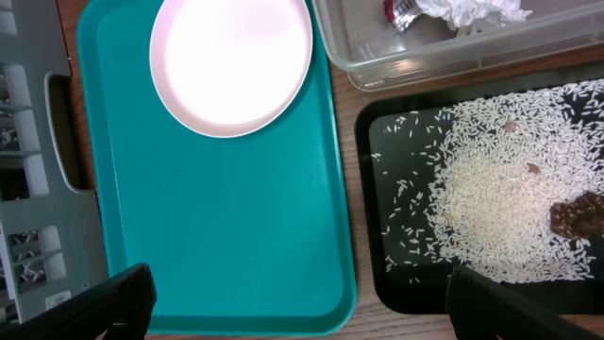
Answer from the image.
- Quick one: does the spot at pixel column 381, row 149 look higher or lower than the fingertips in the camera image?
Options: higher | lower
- higher
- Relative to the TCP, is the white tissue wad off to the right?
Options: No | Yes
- Yes
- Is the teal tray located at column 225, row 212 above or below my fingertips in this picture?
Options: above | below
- above
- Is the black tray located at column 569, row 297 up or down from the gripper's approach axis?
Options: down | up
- down
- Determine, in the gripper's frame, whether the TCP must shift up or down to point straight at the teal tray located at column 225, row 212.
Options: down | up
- down
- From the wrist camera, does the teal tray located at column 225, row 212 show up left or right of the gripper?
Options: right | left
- left
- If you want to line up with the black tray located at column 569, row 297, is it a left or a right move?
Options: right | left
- right
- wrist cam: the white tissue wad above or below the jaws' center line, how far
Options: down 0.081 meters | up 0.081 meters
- up 0.081 meters
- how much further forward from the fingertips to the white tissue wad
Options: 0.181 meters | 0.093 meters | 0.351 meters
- 0.181 meters
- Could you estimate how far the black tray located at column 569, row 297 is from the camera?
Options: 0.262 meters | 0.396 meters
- 0.262 meters
